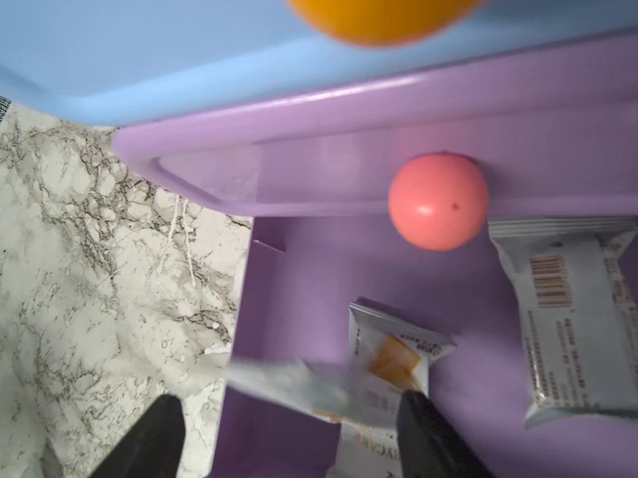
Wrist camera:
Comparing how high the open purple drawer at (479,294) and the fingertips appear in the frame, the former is higher.
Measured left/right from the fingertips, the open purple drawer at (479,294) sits 9.5cm right.
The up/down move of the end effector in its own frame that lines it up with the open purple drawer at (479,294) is 2.4cm down.
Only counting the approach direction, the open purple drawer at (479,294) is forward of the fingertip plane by 8.0cm.
